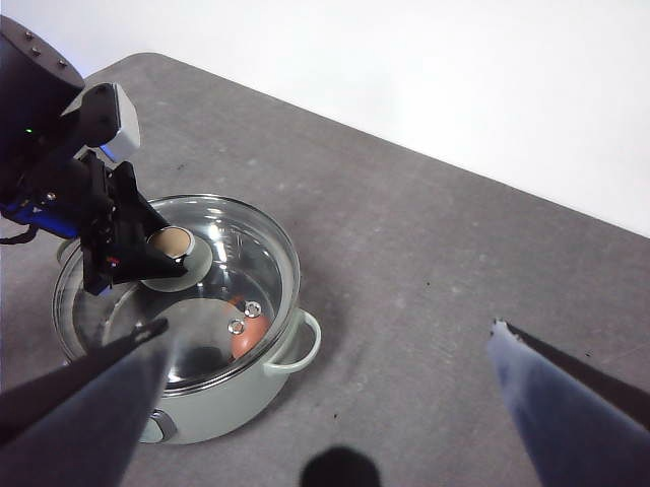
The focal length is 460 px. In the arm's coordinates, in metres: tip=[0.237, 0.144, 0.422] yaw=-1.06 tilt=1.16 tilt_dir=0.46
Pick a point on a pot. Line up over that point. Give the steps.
Pot: pixel (203, 406)
Where the gripper would land: below the image
Gap right in the image ≈ -0.077 m
Gap up in the image ≈ 0.112 m
Image right, in the arm's axes = (cos(yaw), sin(yaw)) = (cos(-1.06), sin(-1.06)) = (0.489, -0.872)
Image up, in the arm's axes = (-sin(yaw), cos(yaw)) = (0.872, 0.489)
Move = gap right * image right + gap up * image up = -0.077 * (0.489, -0.872) + 0.112 * (0.872, 0.489) = (0.060, 0.122) m
Target = tip + move = (0.237, 0.144) + (0.060, 0.122) = (0.297, 0.266) m
Distance to move = sqrt(0.060^2 + 0.122^2) = 0.136 m
Lined up to begin with (within 0.02 m)? 0.136 >= 0.02, so no
